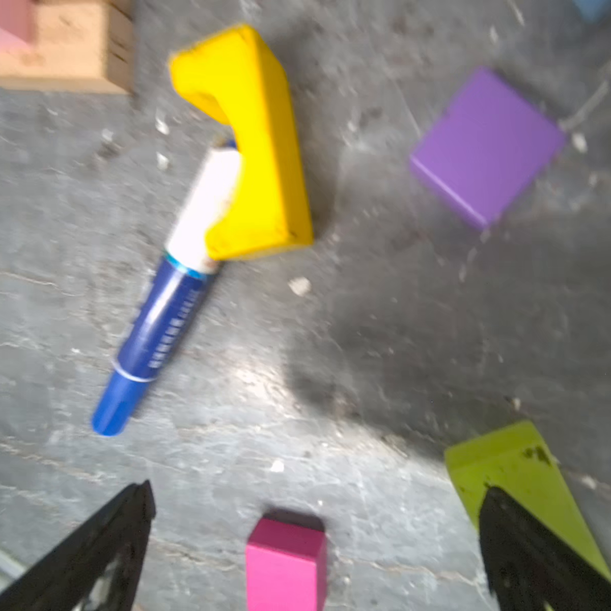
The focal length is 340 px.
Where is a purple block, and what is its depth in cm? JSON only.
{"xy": [487, 146], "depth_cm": 9.4}
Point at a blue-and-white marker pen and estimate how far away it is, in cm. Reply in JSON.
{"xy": [159, 327], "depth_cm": 13.1}
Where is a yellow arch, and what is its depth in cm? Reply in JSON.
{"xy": [250, 143], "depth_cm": 9.9}
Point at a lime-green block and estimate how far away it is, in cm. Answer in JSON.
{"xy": [512, 477], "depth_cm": 10.2}
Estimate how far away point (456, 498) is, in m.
0.122
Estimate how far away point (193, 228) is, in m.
0.120
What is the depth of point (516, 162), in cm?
9.2
